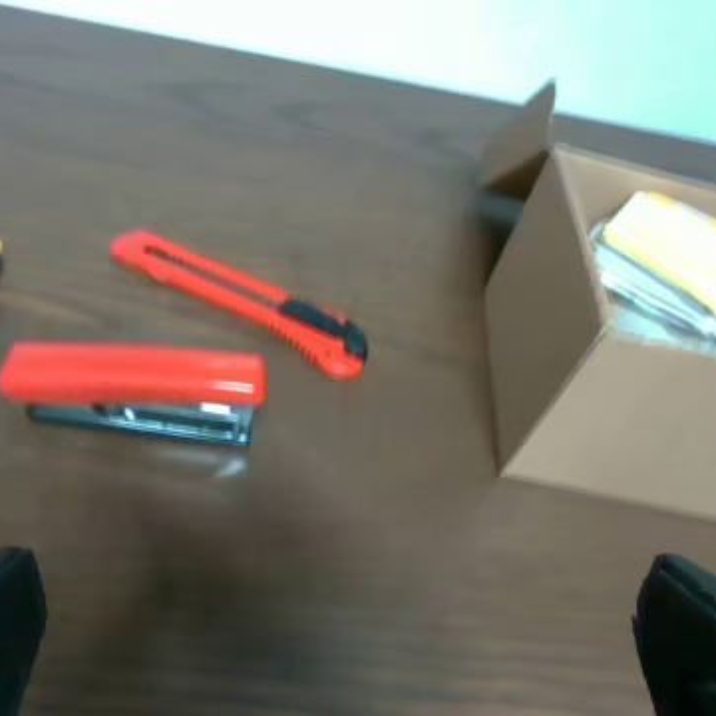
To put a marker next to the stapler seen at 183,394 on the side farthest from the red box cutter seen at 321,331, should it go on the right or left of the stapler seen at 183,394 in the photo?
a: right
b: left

b

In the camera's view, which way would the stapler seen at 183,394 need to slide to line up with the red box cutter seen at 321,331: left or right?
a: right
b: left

a

